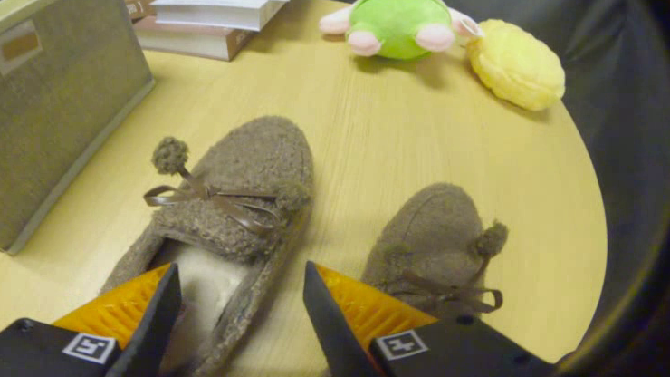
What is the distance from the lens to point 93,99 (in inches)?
7.79

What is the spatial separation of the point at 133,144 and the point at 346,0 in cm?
68.2

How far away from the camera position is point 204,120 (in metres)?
0.266

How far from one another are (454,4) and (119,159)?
788 millimetres

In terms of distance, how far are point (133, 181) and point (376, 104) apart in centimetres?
26.7

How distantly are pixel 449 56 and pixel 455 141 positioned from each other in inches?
8.35

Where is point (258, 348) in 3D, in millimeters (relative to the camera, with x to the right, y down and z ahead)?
(-41, 125, 169)

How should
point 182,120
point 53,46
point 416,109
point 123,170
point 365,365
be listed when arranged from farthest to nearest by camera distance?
point 416,109, point 182,120, point 123,170, point 53,46, point 365,365

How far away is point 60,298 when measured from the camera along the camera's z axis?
140 mm

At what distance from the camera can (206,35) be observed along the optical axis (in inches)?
11.29

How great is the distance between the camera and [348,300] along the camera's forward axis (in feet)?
0.402

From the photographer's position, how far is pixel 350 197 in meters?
0.252

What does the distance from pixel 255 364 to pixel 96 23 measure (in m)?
0.337

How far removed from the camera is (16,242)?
0.450ft

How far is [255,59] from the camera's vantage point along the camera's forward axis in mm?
329

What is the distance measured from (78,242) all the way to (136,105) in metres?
0.185

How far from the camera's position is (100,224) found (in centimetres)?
18.7

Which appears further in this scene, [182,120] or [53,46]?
[182,120]

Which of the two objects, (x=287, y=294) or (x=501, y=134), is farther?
(x=501, y=134)

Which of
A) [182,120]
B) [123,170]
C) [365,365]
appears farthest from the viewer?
[182,120]

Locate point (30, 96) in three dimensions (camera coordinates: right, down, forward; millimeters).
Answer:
(-218, -73, 120)

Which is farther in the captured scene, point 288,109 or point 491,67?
point 491,67

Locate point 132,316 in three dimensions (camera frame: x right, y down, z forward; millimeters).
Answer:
(-70, 60, 84)
